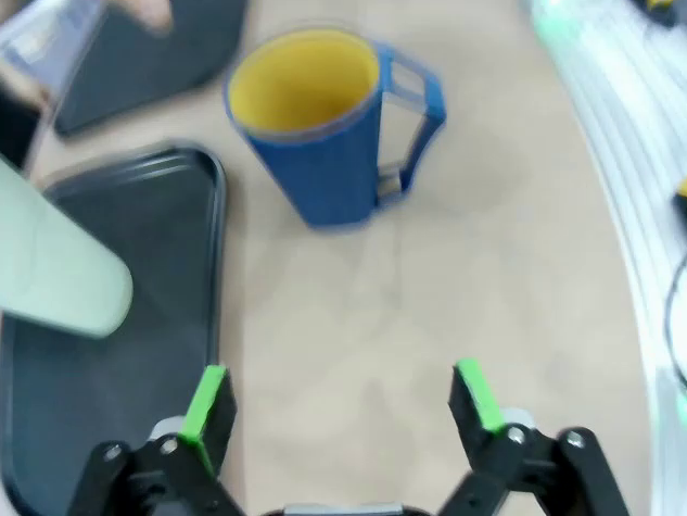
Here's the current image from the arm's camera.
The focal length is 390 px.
The front-to-back separation from pixel 29,242 back to pixel 536,161 is 9.7 cm.
Pixel 131,35 is at a depth of 41.5 cm.
The depth of pixel 11,174 is 16.2 cm.
Relative to the camera, pixel 465,12 sits at a depth of 33.9 cm.
Looking through the camera, pixel 574,393 is about 21.1 cm away.
